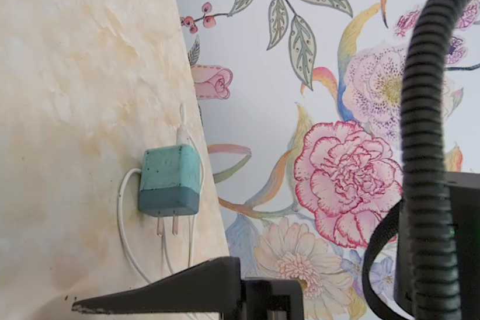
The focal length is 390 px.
The teal charger measures 4.5 centimetres across.
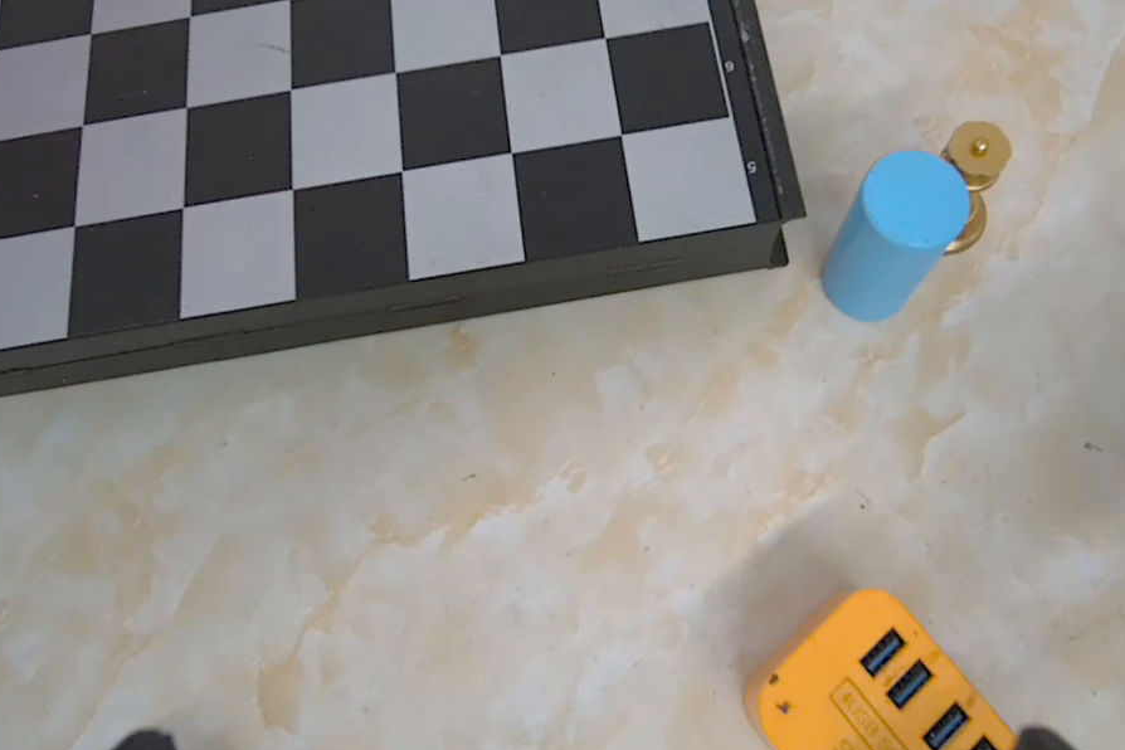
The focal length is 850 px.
The blue cylinder measures 2.7 centimetres across.
